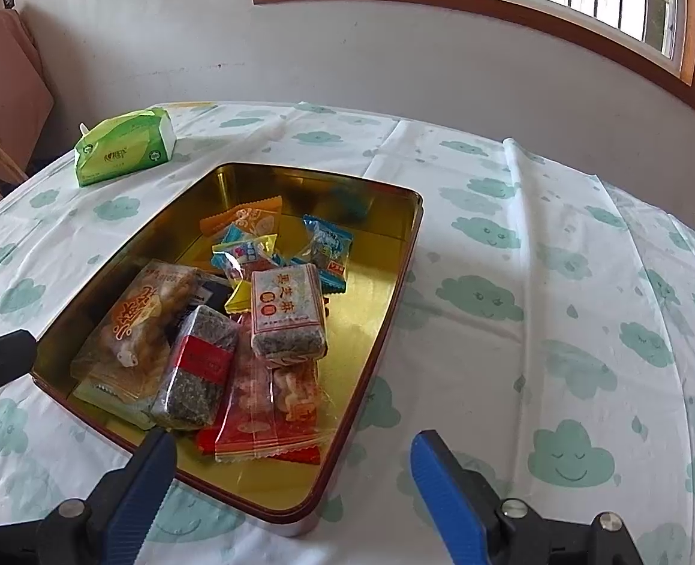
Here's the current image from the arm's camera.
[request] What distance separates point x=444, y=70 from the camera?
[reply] 1.018 metres.
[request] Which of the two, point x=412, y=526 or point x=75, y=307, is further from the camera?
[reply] Point x=75, y=307.
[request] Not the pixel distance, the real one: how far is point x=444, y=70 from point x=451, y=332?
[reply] 1.088 metres.
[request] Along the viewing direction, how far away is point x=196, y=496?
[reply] 0.150 metres.
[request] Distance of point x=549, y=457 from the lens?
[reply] 0.176 metres.
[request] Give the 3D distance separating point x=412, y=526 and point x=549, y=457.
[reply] 0.094 metres.
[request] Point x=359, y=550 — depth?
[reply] 0.139 metres.
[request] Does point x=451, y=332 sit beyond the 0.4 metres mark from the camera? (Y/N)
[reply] N.
